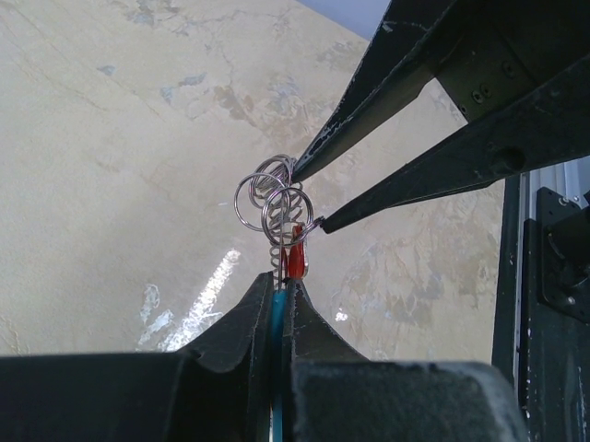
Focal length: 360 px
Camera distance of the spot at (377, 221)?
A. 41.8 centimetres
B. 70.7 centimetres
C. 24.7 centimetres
A
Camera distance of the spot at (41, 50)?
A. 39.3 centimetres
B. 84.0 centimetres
A
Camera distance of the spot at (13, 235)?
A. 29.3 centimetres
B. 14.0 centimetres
A
